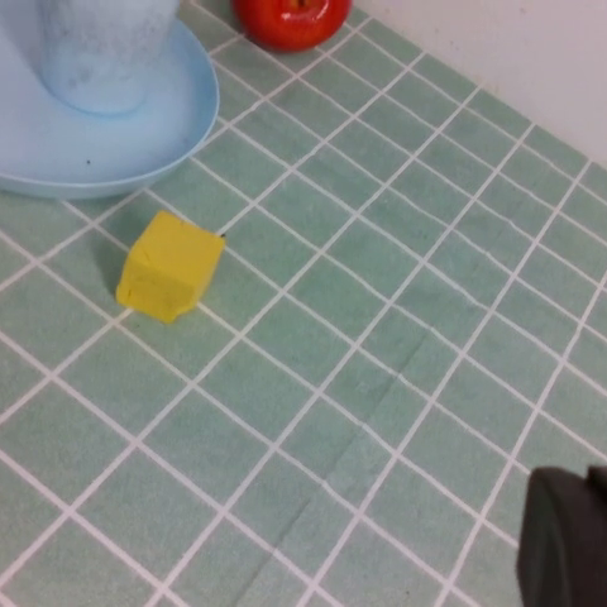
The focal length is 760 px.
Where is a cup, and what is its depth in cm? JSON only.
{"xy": [101, 44], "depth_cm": 39.9}
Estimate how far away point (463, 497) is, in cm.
35.9
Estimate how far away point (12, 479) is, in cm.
30.2
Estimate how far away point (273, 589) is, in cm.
30.7
